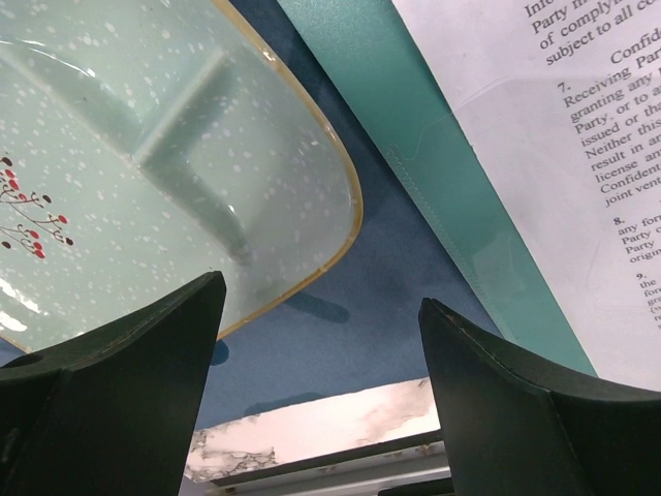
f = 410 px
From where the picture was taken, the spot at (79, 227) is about 7.0 inches away.
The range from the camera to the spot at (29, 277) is 8.1 inches.
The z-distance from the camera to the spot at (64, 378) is 2.6 inches.
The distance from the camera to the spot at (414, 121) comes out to 4.6 inches.
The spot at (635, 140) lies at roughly 4.4 inches from the camera.
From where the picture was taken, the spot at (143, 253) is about 7.0 inches away.
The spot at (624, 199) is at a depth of 4.8 inches.
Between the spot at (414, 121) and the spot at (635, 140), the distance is 2.4 inches.
